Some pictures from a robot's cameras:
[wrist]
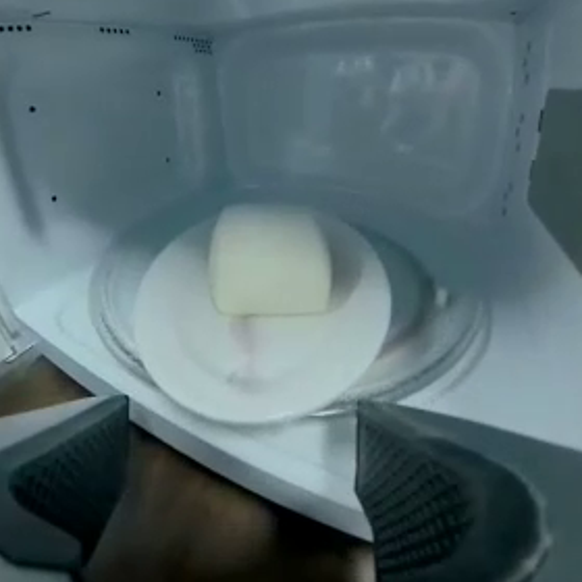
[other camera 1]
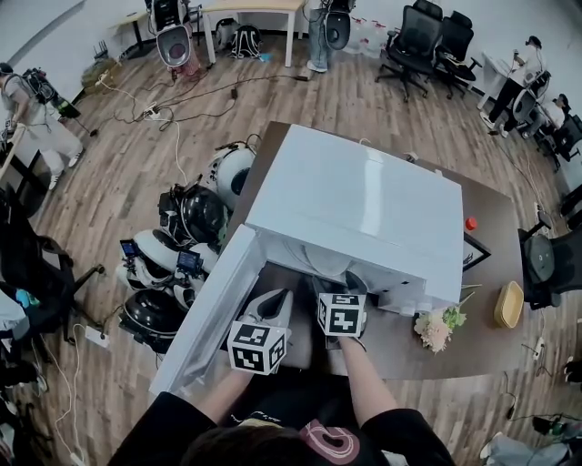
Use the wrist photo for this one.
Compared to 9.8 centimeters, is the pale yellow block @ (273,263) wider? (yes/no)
no
